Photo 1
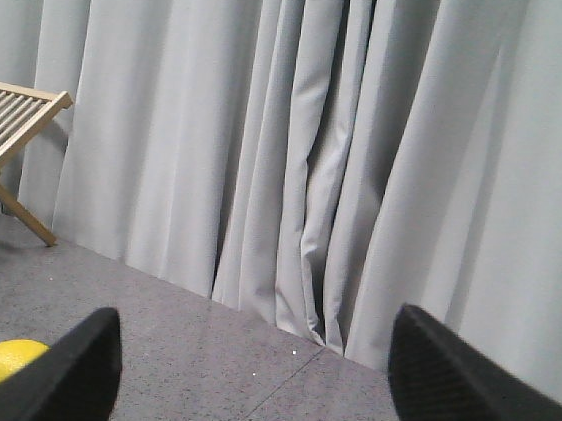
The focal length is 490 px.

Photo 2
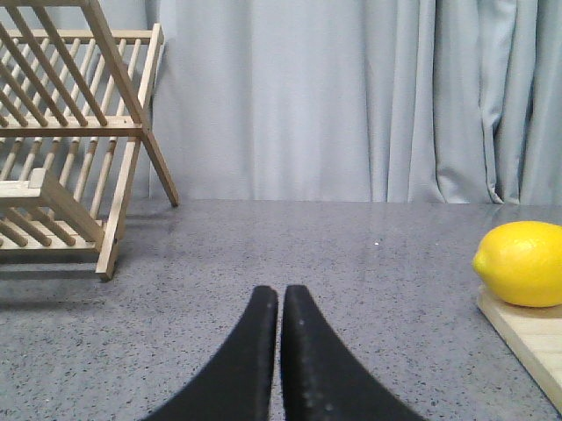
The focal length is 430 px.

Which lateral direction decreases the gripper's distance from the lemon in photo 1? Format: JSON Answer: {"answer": "left"}
